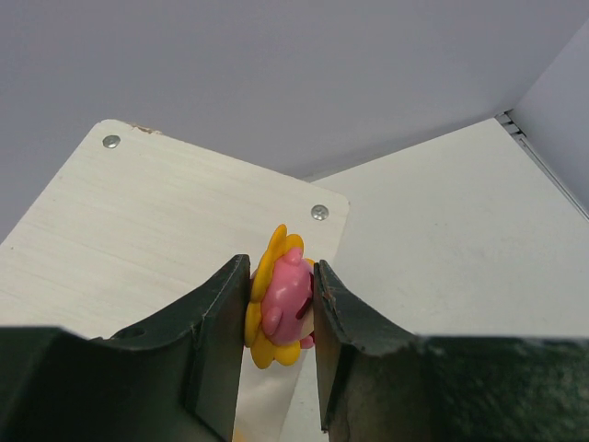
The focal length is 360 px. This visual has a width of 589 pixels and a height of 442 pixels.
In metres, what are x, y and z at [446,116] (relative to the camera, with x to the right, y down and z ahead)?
(0.306, -0.215, 0.713)

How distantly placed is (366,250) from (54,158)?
466 millimetres

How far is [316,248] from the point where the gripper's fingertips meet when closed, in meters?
0.087

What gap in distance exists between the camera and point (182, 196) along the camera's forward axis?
0.804 ft

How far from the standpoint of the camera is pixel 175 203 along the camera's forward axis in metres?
0.242

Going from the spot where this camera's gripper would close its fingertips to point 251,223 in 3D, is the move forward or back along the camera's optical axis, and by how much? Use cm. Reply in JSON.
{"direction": "forward", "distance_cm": 9.0}

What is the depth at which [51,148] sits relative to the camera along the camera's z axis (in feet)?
1.316

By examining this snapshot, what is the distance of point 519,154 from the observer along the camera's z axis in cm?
74.4

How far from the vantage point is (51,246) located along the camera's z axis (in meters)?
0.223

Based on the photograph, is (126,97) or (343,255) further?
(343,255)

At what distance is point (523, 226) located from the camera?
663mm

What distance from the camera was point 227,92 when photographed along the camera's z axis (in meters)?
0.437

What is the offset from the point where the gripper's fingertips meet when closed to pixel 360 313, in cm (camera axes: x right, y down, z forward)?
(2.2, 0.5, -6.0)

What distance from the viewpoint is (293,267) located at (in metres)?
0.133

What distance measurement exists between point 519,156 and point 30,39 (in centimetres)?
82.0

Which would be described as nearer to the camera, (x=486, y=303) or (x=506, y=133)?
(x=486, y=303)

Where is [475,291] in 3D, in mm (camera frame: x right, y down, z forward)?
(304, 110, 597)

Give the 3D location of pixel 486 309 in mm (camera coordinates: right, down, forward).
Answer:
(315, 138, 584)

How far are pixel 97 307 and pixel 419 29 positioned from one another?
0.497 m

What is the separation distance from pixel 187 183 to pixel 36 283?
108 millimetres

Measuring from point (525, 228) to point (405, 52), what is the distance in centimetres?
39.9

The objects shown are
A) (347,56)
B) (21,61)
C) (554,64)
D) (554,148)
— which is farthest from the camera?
(554,148)

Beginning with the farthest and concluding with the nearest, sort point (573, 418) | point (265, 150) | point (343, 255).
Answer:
point (343, 255) → point (265, 150) → point (573, 418)

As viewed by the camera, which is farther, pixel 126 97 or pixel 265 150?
pixel 265 150

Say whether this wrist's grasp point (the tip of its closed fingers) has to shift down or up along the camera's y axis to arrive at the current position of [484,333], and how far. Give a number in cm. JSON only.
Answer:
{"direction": "down", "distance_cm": 15.4}

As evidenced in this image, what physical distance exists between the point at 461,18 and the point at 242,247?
477 millimetres

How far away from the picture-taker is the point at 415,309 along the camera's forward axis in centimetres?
57.6
